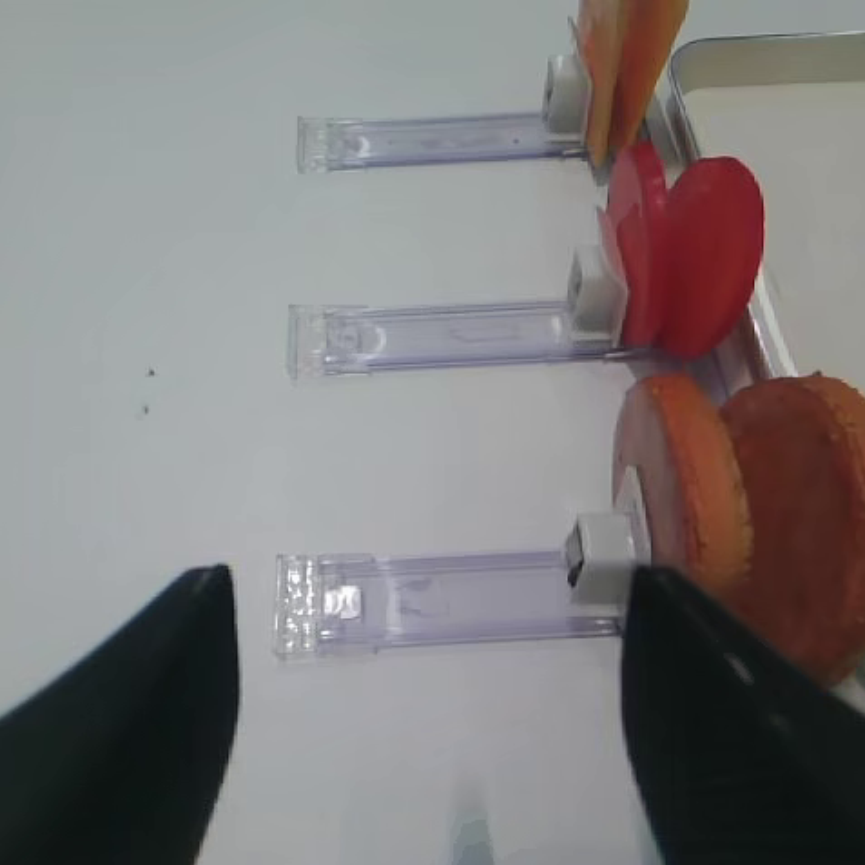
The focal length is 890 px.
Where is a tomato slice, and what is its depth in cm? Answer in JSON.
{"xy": [717, 200], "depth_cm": 35.2}
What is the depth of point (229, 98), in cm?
51.6
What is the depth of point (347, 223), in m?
0.45
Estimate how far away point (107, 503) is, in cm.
36.3
